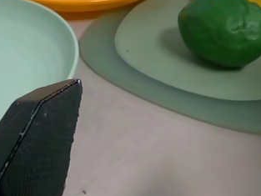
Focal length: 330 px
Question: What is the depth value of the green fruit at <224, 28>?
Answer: 8.3 inches

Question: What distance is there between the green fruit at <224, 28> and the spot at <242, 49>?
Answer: 0.7 inches

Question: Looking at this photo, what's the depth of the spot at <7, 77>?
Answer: 8.9 inches

